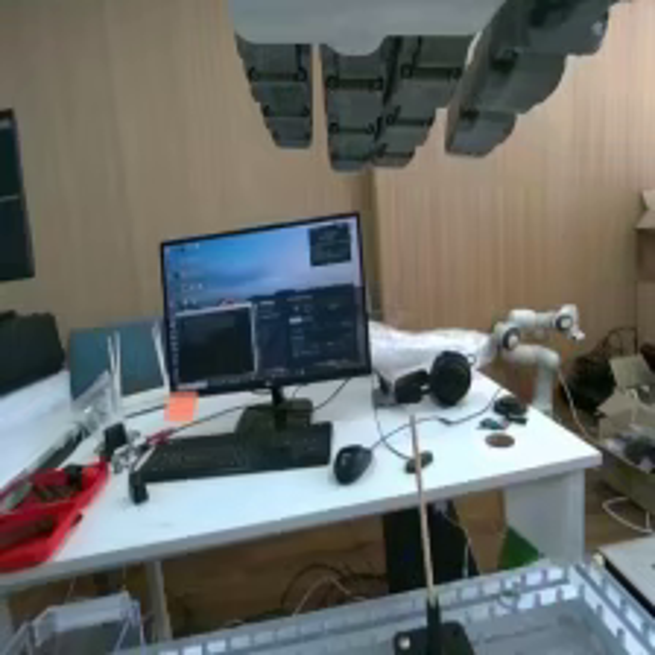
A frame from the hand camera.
Out of the thing at (220,516) and the monitor at (267,314), which one is the farther away? Use a full sentence.
Out of the thing at (220,516) and the monitor at (267,314), the one further from the camera is the monitor.
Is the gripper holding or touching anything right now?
No, it looks empty.
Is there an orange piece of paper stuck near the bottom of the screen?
Yes, at its lower left.
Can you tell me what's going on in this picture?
Dark robotic fingers hang at the top of the view, facing a cluttered white desk with computer gear, a red tray and a white robot arm behind it, against a wood-panelled wall.
What's the physical length of the monitor at (267,314)? Use a full sentence.
In real life, the monitor at (267,314) is about 52.6 cm long.
